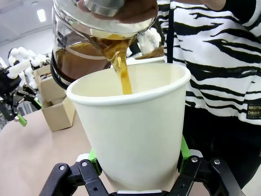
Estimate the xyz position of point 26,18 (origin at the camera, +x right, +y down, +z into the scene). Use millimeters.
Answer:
(-3062, -2409, 3078)

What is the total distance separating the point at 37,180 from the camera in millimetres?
265

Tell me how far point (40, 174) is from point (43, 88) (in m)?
0.34

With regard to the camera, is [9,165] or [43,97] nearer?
[9,165]

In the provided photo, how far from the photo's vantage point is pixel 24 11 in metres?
2.50

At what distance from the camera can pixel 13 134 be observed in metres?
0.50

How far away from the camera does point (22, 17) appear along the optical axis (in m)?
2.80

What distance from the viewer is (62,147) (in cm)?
38.5

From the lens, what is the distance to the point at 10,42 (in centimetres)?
441.9

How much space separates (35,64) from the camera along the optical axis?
1.83m

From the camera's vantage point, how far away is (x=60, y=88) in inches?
20.69

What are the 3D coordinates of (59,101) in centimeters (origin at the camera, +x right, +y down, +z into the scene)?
(-28.6, -0.1, 55.3)

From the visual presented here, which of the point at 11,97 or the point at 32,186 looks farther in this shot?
the point at 11,97

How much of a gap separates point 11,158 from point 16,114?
0.16 metres

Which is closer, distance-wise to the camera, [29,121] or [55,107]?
[55,107]

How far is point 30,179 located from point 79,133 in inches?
8.41

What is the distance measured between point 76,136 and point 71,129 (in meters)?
0.06
